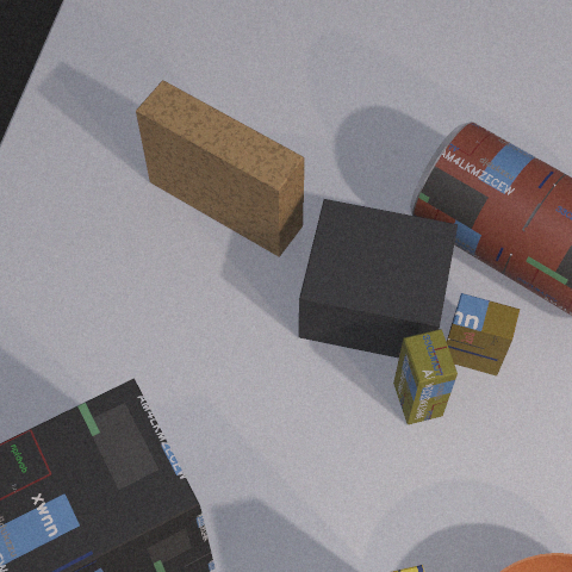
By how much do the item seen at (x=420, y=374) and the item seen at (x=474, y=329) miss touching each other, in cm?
1.2

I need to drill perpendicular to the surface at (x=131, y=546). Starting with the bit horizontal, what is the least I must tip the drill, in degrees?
1

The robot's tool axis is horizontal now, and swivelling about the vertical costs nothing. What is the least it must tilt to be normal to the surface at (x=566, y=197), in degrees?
81

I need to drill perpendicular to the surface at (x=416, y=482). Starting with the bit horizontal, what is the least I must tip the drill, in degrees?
90

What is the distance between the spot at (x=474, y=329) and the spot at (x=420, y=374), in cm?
4.6

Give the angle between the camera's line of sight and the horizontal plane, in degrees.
63

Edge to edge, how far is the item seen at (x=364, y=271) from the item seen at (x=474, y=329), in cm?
0.6

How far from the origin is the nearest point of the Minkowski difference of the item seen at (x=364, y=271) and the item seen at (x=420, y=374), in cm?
0.6

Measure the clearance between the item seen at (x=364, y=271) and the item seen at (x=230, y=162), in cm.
1.5

